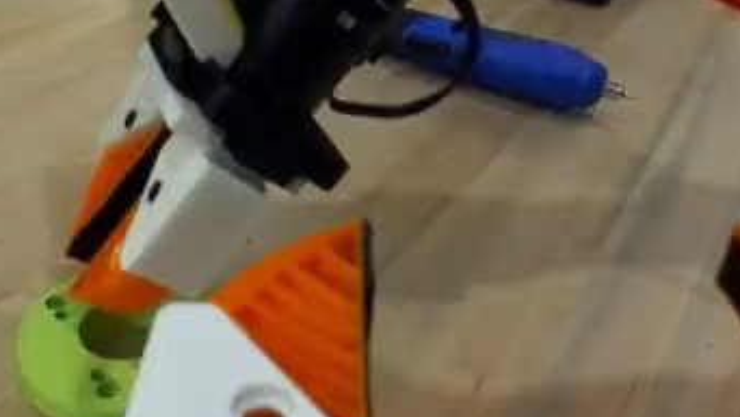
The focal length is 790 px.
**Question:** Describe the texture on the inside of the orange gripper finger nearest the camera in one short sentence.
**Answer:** It has a row of raised ribs with grooves between them.

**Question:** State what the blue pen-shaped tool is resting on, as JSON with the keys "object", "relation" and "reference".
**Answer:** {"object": "blue pen-shaped tool", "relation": "on", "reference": "table"}

**Question:** Next: pixel (676, 294) or the disc at (83, 359), which is closer to the camera?
**Answer:** the disc at (83, 359)

**Question:** Which is nearer in depth, pixel (684, 5) or pixel (282, 202)?
**Answer:** pixel (282, 202)

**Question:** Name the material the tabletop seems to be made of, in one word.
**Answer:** Wood

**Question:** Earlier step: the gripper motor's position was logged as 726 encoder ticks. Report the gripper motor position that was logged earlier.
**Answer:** 726 encoder ticks

**Question:** Which one is deeper in the image, pixel (394, 407) or pixel (431, 150)?
**Answer:** pixel (431, 150)

